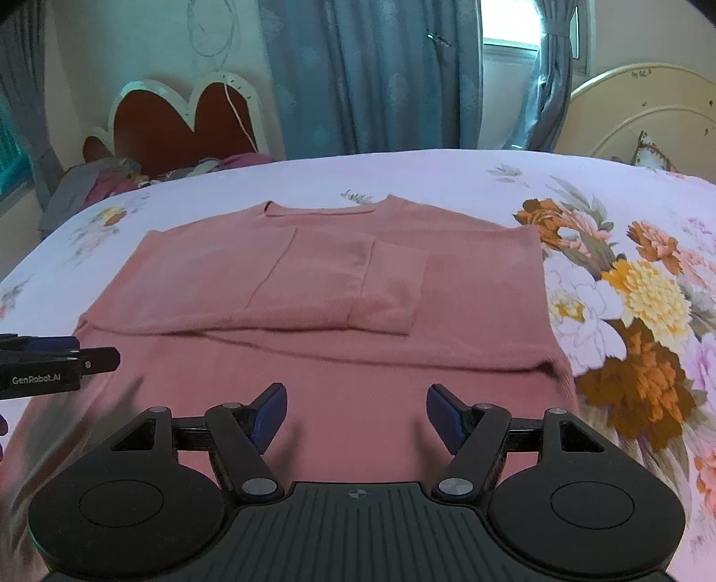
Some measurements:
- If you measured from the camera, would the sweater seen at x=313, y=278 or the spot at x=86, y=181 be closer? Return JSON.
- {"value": "sweater seen at x=313, y=278"}
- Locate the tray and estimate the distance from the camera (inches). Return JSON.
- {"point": null, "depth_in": null}
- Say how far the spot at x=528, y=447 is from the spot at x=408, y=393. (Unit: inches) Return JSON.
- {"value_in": 4.9}
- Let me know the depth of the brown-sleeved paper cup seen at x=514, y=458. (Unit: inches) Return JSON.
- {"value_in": null}
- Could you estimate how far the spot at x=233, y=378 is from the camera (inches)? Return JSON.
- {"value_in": 9.0}
